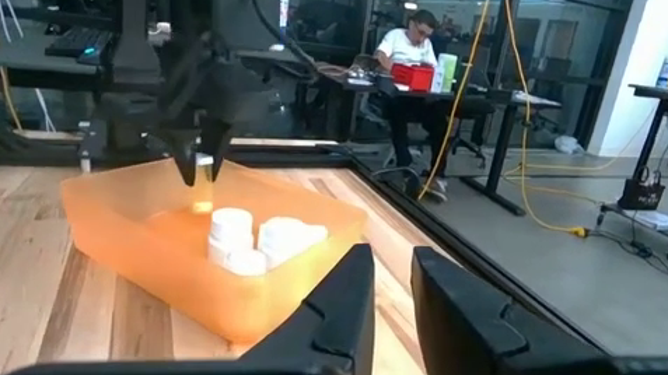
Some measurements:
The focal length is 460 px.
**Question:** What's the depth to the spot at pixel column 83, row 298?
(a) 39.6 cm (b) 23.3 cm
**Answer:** (a) 39.6 cm

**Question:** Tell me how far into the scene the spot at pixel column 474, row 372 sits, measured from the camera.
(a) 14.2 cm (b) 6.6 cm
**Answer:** (b) 6.6 cm

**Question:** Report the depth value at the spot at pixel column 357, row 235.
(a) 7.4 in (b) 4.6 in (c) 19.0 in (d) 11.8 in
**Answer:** (c) 19.0 in

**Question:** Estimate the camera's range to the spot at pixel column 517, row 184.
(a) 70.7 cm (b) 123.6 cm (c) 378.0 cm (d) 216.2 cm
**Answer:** (c) 378.0 cm

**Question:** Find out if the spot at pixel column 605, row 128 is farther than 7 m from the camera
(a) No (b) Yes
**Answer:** (a) No

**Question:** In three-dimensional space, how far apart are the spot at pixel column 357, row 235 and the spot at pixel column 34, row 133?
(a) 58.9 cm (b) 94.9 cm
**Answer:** (a) 58.9 cm

